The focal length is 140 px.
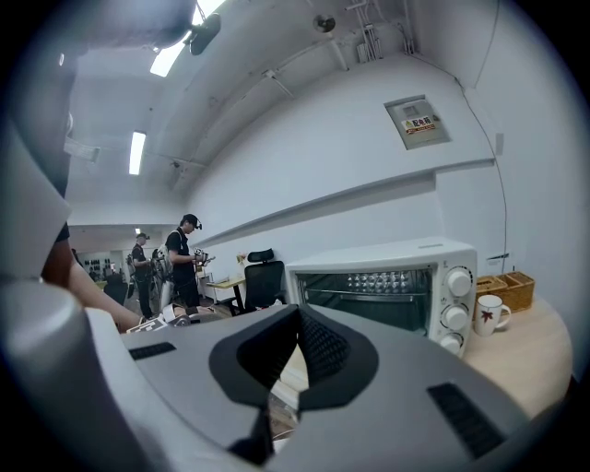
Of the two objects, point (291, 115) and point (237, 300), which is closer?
point (291, 115)

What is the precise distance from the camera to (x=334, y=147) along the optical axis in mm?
1229

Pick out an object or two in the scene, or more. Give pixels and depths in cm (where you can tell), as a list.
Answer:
- mug (486, 313)
- oven (388, 276): 42.4 cm

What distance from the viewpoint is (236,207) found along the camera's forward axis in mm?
2073

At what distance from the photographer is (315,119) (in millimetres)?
1306

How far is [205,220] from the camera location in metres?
2.72

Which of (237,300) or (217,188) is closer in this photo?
(237,300)

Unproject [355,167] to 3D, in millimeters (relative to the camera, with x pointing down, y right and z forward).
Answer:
(-619, 535, 1143)

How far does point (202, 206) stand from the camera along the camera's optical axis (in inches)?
109.74

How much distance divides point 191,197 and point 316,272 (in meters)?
4.29

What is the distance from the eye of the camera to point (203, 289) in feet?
10.85

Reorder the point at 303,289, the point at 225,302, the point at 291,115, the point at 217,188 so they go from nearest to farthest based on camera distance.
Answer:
the point at 303,289 → the point at 225,302 → the point at 291,115 → the point at 217,188

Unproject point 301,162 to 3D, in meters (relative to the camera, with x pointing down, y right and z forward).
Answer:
(-0.796, 0.056, 1.428)

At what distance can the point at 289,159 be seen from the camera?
1516mm

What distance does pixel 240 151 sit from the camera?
6.575 feet

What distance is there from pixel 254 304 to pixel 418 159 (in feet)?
7.33

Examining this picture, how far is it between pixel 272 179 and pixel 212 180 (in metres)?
1.73

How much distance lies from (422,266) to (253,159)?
2194 millimetres
